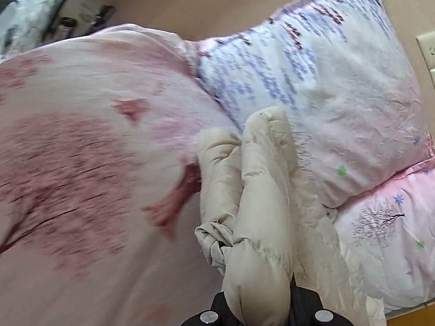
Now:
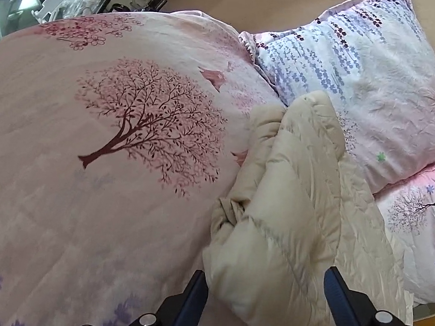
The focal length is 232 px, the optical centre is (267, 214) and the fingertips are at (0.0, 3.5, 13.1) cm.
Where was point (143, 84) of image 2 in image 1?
[41, 147]
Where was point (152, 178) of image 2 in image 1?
[49, 267]
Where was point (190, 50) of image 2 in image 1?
[106, 80]
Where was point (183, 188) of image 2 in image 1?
[81, 271]
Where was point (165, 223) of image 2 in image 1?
[69, 313]
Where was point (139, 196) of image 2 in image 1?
[40, 289]
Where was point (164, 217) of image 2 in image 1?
[66, 307]
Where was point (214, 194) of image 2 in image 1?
[119, 267]
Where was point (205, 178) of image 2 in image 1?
[107, 251]
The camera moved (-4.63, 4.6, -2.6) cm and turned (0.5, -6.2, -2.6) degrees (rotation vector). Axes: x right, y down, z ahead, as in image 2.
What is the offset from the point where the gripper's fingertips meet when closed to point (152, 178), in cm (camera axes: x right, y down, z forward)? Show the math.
Same point in image 1: (49, 267)
Lens distortion: too large to triangulate
Estimated depth ~ 12.3 cm
Right of the camera ~ -6.7 cm
Down from the camera ~ -2.1 cm
From the fingertips = (right, down, depth) - fingertips = (-6.7, -2.1, 12.3) - (0.0, 3.5, 13.1) = (-6.7, -5.6, -0.8) cm
Between the fingers? no
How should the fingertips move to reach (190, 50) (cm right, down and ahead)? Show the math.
Same point in image 1: (106, 80)
Lens distortion: too large to triangulate
Estimated depth ~ 20.1 cm
Right of the camera ~ -8.7 cm
Down from the camera ~ -18.3 cm
From the fingertips = (right, down, depth) - fingertips = (-8.7, -18.3, 20.1) - (0.0, 3.5, 13.1) = (-8.7, -21.8, 7.0) cm
Between the fingers? no
